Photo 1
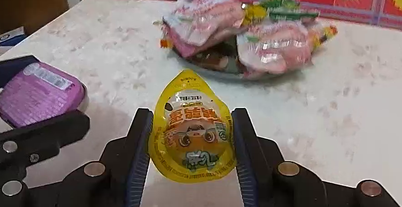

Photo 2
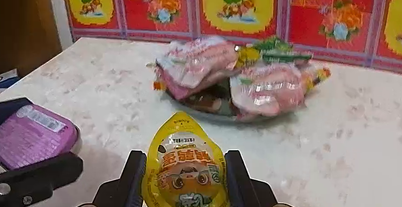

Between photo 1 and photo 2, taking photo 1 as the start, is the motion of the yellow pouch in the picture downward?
yes
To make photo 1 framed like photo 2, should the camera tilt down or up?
up
